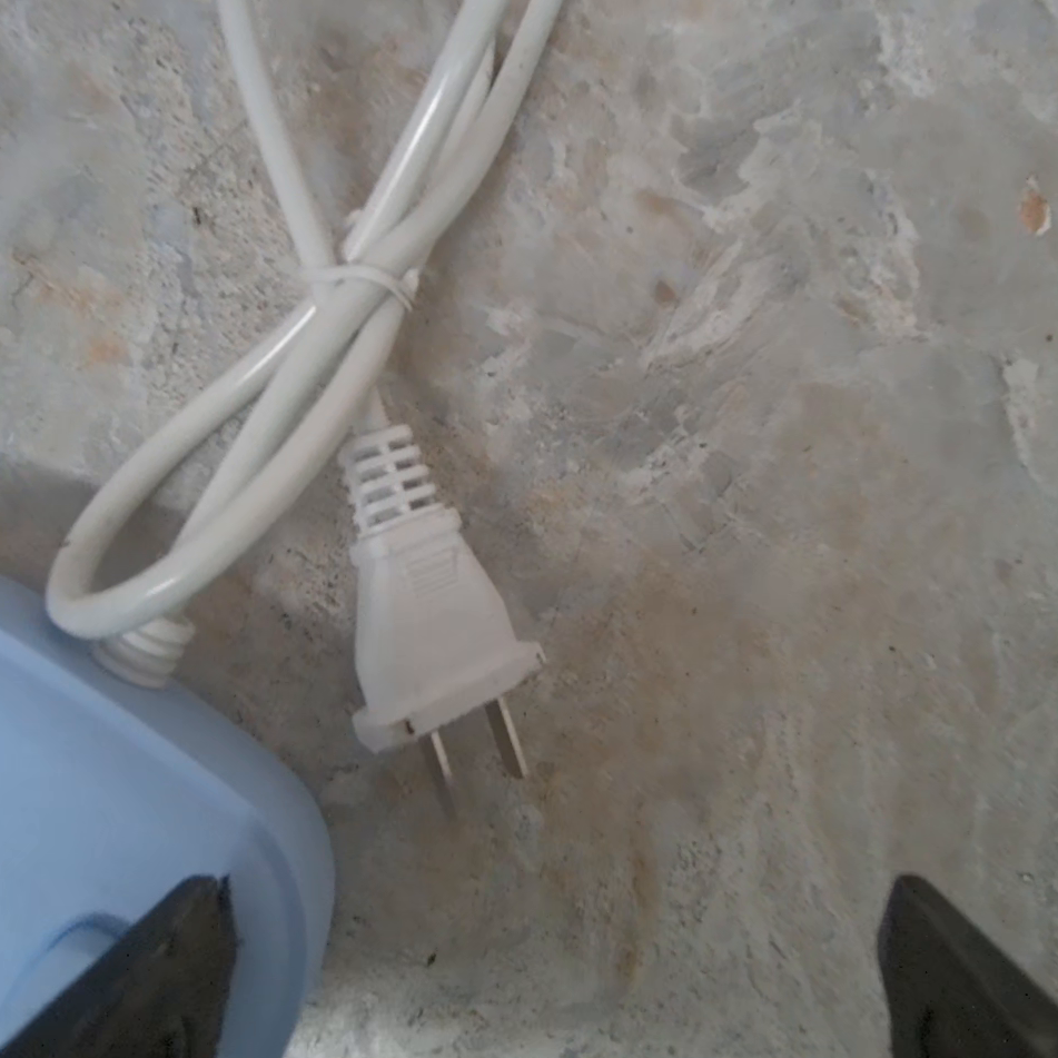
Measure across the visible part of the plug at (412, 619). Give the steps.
Physical span ≈ 2.4 cm
Edge pixels: (357, 622), (509, 616)
Span in pixels = √((509 - 357)² + (622 - 616)²) = 152 px
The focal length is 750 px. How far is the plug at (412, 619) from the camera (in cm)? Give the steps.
Depth = focal length · physical span / span in pixels = 750 · 2.4 / 152 = 11.8 cm
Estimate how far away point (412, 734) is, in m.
0.113
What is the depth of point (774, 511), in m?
0.149
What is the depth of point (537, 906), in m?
0.134
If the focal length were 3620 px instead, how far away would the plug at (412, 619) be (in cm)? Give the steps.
Depth = focal length · physical span / span in pixels = 3620 · 2.4 / 152 = 57.2 cm
